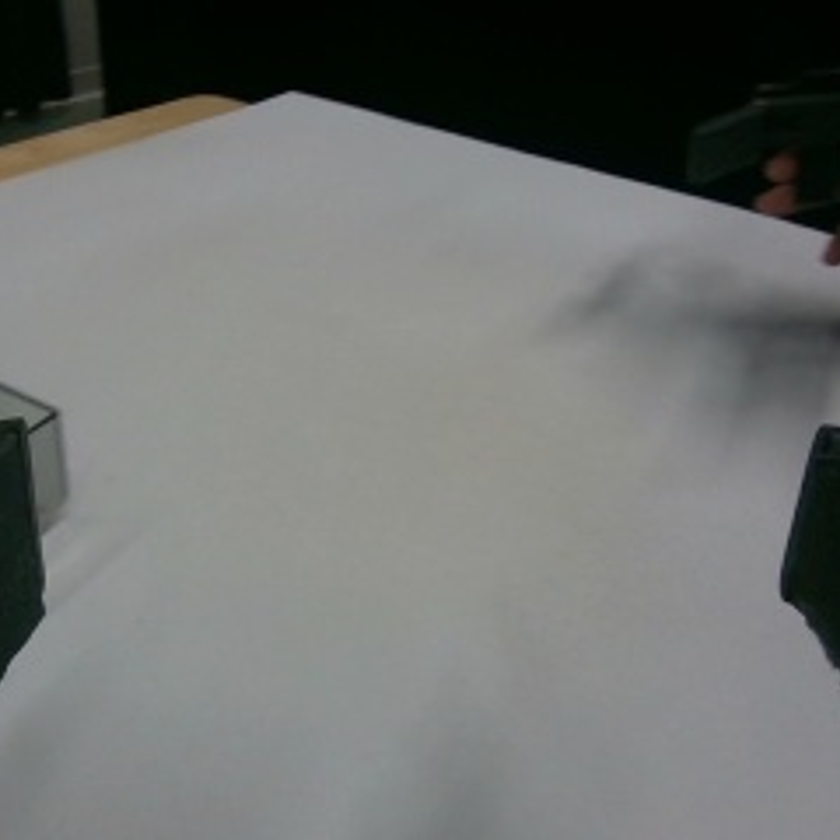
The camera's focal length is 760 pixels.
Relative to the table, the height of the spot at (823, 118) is 4.4 inches.
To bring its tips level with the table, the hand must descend 4.4 inches.
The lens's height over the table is 7.2 inches.
